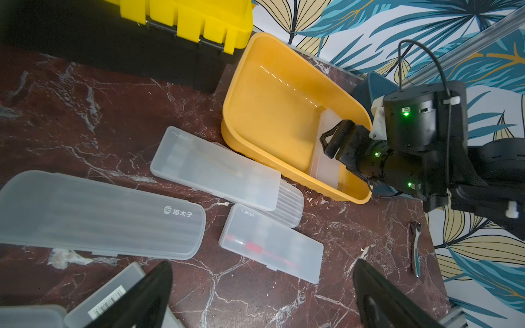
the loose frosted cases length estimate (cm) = 19.5
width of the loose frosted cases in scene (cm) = 7.2
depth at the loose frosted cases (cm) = 28.1
